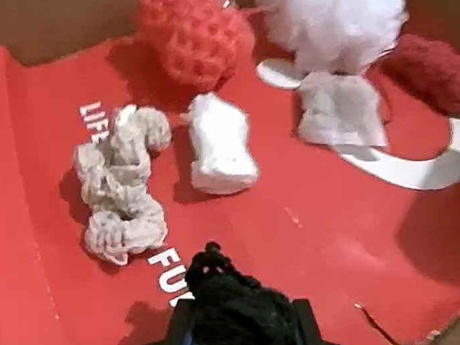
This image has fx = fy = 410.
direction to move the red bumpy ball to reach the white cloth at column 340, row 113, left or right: right
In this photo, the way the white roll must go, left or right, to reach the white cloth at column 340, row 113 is right.
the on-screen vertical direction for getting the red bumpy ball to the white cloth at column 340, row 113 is down
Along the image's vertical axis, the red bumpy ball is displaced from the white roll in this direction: up.
